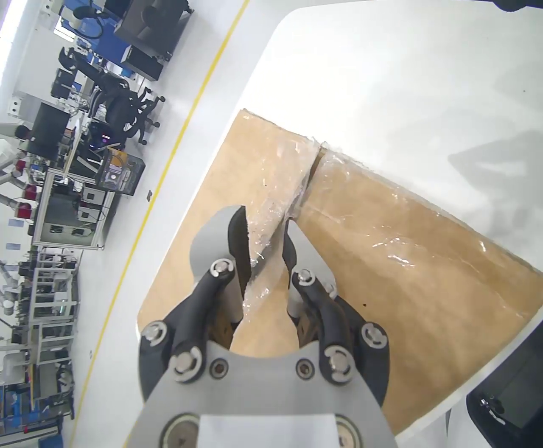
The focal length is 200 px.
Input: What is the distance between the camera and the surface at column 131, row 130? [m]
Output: 2.54
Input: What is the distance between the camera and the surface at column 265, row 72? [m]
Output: 0.44
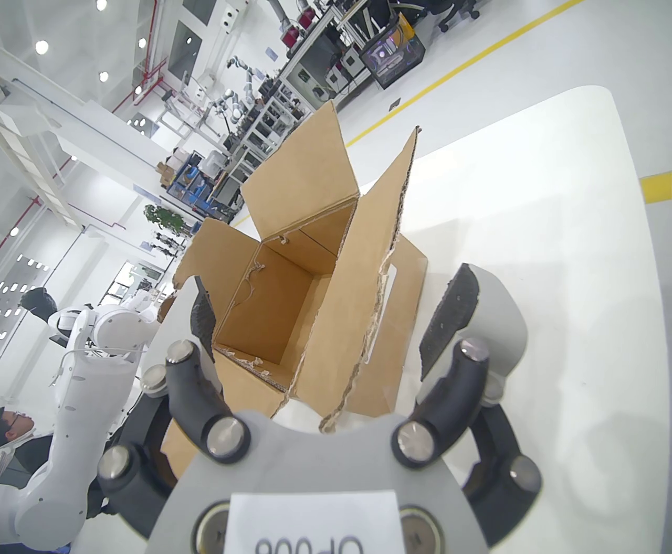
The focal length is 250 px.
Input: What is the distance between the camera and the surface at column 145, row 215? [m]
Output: 6.39
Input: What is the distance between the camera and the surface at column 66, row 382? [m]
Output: 0.39
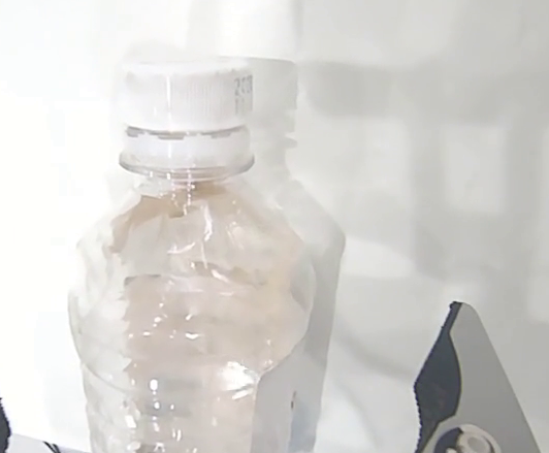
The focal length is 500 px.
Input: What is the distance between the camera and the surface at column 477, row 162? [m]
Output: 0.14
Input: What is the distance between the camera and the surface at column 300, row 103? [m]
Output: 0.14
